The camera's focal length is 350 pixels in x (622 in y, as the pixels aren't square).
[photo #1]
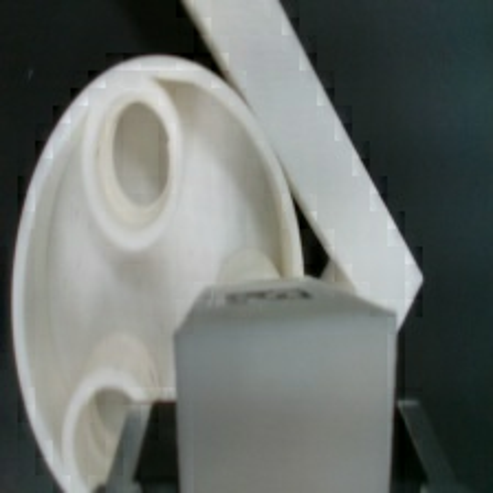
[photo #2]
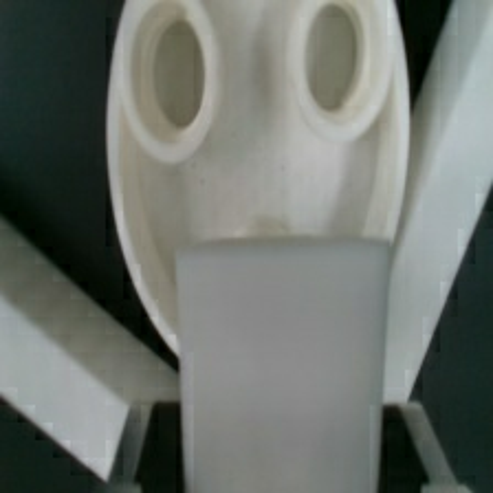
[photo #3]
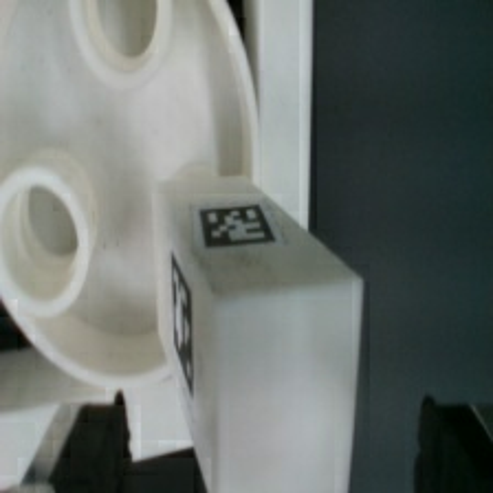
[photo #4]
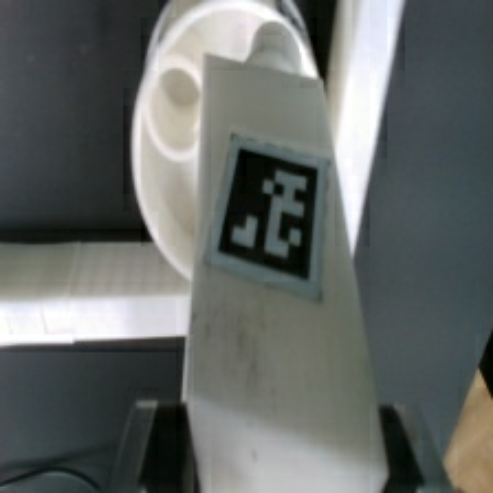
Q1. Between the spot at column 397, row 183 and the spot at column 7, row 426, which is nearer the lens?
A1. The spot at column 397, row 183.

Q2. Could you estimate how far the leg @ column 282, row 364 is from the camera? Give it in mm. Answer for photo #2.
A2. 68 mm.

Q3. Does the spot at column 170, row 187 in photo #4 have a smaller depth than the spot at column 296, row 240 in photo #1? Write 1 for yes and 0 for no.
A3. 0

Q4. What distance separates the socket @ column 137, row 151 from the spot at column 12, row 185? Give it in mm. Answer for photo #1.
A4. 51 mm.

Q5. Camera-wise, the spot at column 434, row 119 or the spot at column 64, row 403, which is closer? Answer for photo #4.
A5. The spot at column 434, row 119.

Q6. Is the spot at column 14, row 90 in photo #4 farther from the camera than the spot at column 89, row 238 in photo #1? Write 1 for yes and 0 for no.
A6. 1

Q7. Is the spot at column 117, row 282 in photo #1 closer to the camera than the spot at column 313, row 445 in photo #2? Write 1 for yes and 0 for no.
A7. 0

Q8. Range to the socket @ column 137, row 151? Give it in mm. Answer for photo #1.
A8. 139 mm.

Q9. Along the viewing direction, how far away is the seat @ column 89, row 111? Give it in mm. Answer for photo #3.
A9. 144 mm.

